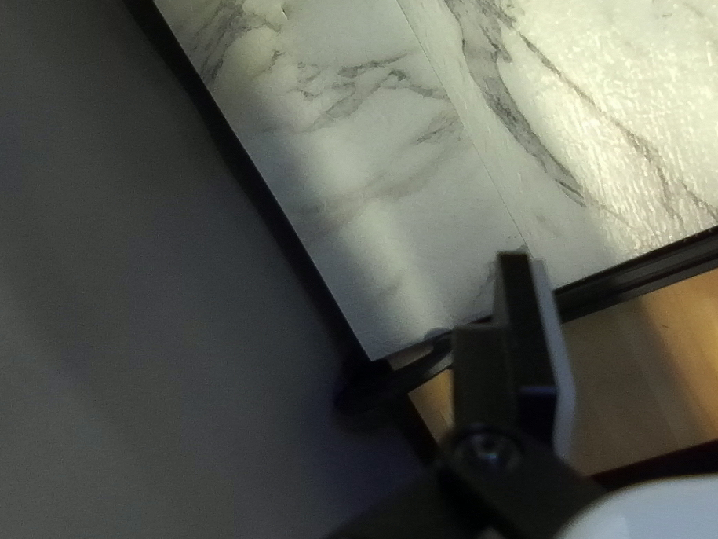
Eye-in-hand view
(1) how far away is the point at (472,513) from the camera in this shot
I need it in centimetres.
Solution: ~10.1 centimetres.
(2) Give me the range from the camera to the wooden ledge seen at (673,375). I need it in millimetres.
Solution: ~609 millimetres.
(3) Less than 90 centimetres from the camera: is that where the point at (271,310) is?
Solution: Yes.
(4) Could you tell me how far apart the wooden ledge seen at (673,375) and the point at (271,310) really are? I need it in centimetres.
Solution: ~29.8 centimetres.
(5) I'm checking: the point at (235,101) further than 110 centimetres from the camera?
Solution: No.
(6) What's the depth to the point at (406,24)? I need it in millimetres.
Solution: ~565 millimetres.
